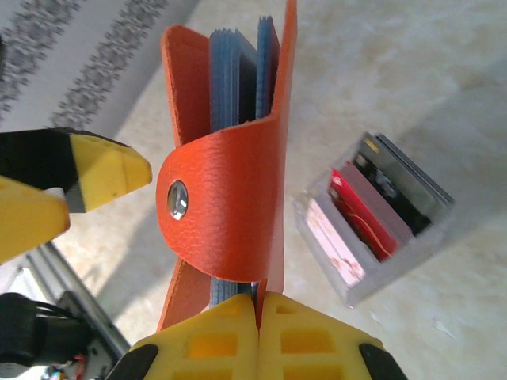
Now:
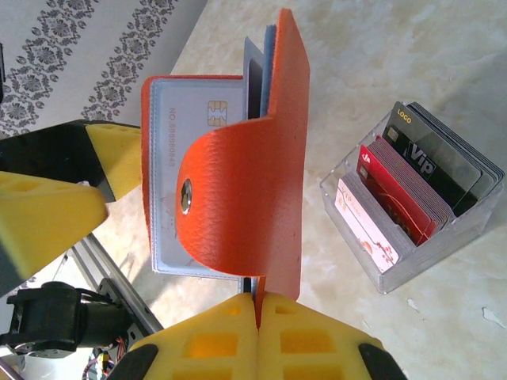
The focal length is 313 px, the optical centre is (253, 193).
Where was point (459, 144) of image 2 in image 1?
[417, 173]
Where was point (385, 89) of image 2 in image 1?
[354, 119]
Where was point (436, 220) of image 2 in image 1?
[398, 239]
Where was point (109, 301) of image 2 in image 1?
[70, 315]
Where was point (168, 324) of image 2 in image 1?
[133, 339]
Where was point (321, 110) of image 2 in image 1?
[295, 133]
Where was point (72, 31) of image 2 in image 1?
[47, 36]
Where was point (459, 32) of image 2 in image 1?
[417, 75]
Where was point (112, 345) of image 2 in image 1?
[71, 362]
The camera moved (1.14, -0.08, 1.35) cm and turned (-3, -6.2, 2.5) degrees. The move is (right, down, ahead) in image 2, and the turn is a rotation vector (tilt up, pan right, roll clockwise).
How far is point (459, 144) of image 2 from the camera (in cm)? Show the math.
Match in image 1: (417, 173)
Lens distortion: small
Corrected for the turn = (417, 173) rotated by (3, 6.2, -2.5) degrees = (463, 146)
Disparity in x = 463 − 459 = 4 px, too small to triangulate
Estimated depth ≈ 20.7 cm
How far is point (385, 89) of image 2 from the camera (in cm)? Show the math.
Match in image 1: (354, 119)
Lens distortion: small
Corrected for the turn = (354, 119) rotated by (3, 6.2, -2.5) degrees = (391, 93)
Disparity in x = 391 − 385 = 6 px, too small to triangulate
Estimated depth ≈ 33.9 cm
